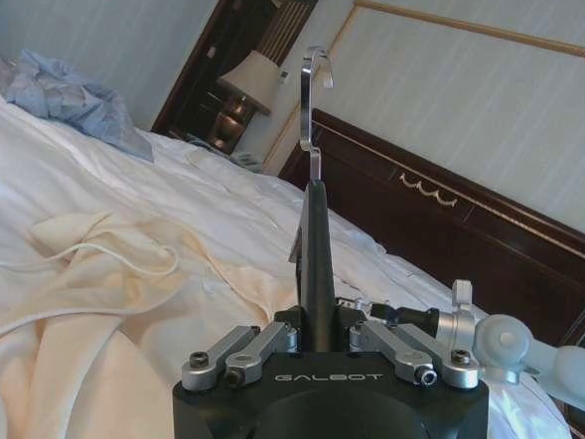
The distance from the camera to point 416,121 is 7 feet.
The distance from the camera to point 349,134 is 8 feet.
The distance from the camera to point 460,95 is 7 feet.
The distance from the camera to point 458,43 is 7 feet.
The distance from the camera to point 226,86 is 9 feet.
